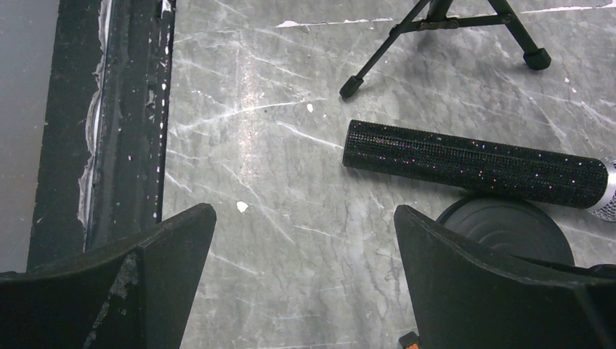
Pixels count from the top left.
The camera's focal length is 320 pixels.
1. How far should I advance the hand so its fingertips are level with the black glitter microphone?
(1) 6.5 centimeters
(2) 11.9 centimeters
(1)
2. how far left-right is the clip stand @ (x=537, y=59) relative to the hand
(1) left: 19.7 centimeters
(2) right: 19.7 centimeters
(2)
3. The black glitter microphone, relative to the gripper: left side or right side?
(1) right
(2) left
(1)
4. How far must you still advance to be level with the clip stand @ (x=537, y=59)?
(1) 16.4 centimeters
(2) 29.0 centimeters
(1)
